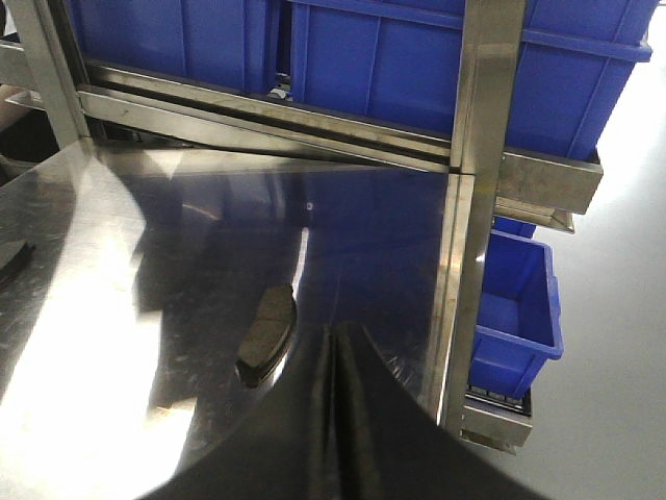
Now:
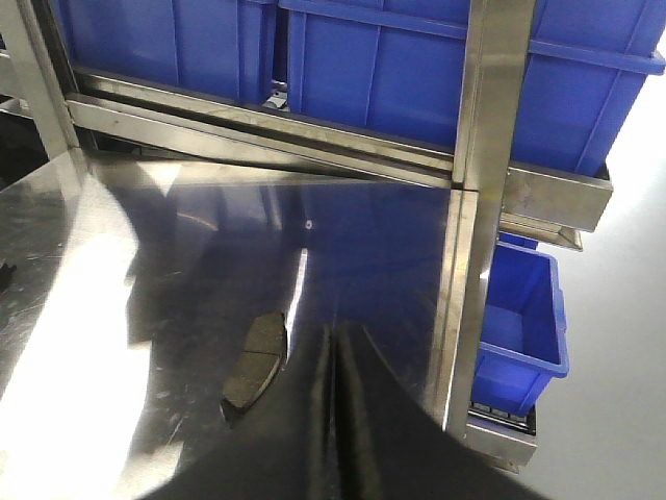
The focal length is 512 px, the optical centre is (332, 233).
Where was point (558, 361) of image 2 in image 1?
[552, 344]
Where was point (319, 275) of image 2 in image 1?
[324, 252]
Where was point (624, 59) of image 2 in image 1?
[613, 48]
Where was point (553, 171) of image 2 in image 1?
[545, 156]
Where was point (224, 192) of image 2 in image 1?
[229, 177]
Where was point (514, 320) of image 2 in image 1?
[510, 307]
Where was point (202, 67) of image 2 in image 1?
[208, 58]
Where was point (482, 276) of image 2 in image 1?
[478, 259]
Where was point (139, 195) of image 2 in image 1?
[148, 180]
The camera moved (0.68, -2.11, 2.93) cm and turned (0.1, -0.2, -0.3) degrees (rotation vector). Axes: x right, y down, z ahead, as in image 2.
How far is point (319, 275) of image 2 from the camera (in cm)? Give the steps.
In image 1: (324, 252)
Lens distortion: small
With the camera's turn undone = (324, 252) rotated by (-0.1, 0.2, 0.3) degrees = (326, 253)
Disparity in y = 253 - 275 = -22 px
Pixels from centre = 253 - 233 = 20 px
Depth = (focal length × move down - pixels from centre × move ahead) / disparity = (512 × (-2.11) - 20 × 2.93) / (-22) = (-1080.32 - 58.6) / (-22) = -1138.92 / (-22) = 51.8 cm
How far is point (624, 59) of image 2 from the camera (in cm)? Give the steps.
In image 1: (613, 48)
Lens distortion: small
With the camera's turn undone = (613, 48) rotated by (-0.1, 0.2, 0.3) degrees = (616, 50)
Disparity in y = 50 - 59 = -9 px, too small to triangulate
Estimated depth ≈ 59.2 cm
